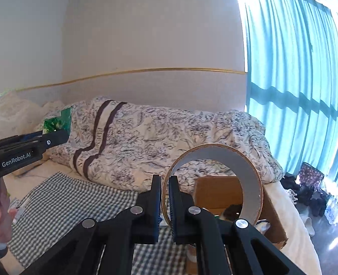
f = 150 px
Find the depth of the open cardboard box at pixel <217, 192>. Roughly 49.5cm.
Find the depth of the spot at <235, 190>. Roughly 48.1cm.
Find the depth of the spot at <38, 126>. Roughly 86.8cm.
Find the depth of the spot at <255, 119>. Roughly 90.9cm.
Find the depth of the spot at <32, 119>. Roughly 109.4cm.
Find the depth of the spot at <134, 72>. Roughly 133.4cm.
